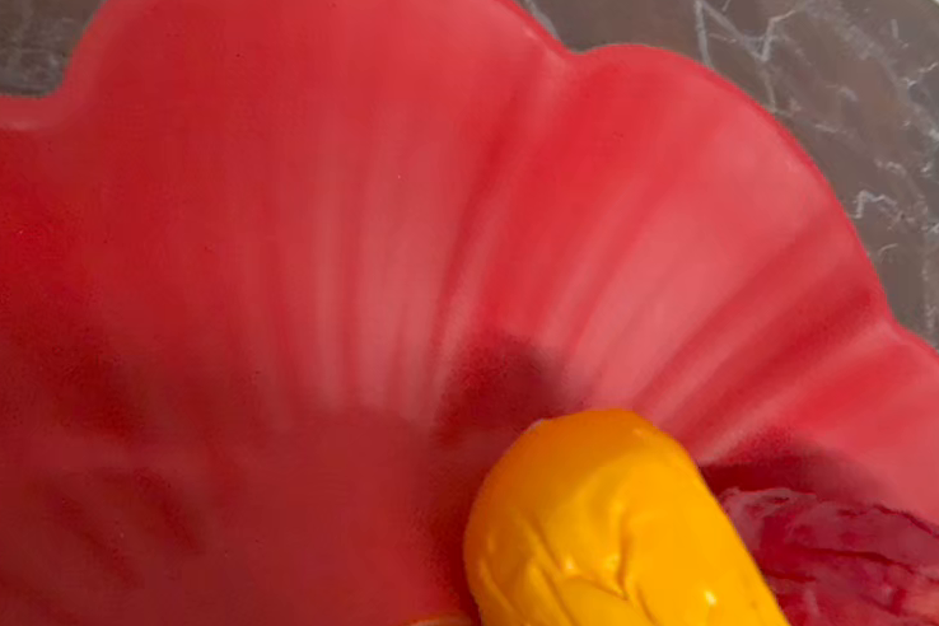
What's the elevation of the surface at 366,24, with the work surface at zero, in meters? about 0.047 m
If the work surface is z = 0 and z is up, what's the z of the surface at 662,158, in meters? about 0.044 m
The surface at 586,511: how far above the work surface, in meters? about 0.038 m
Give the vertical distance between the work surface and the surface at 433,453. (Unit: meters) about 0.000 m
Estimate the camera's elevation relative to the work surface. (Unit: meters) about 0.141 m
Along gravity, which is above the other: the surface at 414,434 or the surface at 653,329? the surface at 653,329
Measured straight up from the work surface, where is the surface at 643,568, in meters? about 0.042 m
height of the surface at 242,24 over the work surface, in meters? about 0.048 m
